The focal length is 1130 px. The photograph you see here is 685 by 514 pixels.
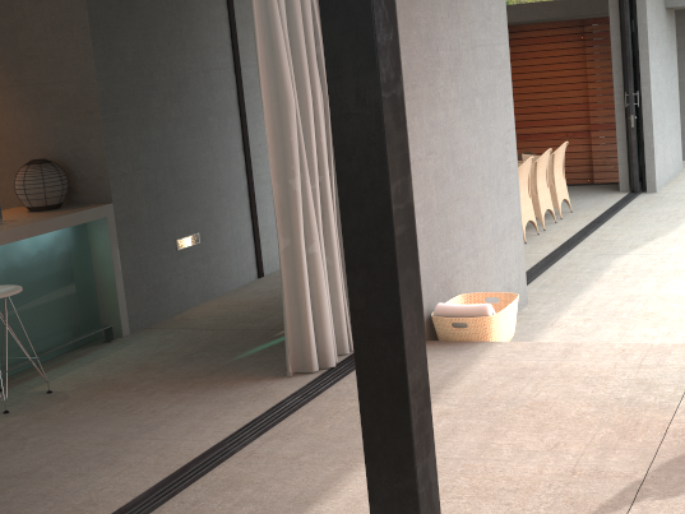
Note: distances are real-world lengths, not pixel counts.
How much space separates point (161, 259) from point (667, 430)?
4.29m

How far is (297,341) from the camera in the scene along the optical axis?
6.32 meters

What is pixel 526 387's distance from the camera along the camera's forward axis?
5.73 m

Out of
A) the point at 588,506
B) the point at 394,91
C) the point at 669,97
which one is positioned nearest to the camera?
the point at 394,91

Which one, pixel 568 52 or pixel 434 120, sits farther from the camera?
pixel 568 52

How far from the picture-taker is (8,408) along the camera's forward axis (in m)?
6.30

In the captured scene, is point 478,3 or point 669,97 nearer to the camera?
point 478,3

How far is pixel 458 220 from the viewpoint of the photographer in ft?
24.3

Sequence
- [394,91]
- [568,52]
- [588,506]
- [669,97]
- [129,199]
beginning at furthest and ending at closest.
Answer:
[568,52] > [669,97] > [129,199] > [588,506] > [394,91]

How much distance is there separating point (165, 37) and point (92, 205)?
1432mm

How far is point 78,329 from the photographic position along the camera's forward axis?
7568 mm

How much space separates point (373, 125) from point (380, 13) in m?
0.23

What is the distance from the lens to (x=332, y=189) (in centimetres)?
655

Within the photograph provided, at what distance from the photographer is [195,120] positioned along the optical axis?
8.54 meters

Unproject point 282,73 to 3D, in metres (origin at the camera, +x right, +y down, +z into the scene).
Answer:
(-0.32, -0.99, 6.07)

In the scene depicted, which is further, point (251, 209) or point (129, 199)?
point (251, 209)

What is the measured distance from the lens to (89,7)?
24.4 feet

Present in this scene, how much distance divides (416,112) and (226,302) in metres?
2.49

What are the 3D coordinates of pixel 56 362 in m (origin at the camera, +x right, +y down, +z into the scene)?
(-1.78, 0.66, 7.21)

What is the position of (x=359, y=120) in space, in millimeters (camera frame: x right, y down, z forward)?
(36, -287, 2367)

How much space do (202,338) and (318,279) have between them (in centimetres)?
142

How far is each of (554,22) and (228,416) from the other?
14526 millimetres

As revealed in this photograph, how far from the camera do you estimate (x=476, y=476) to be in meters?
4.61
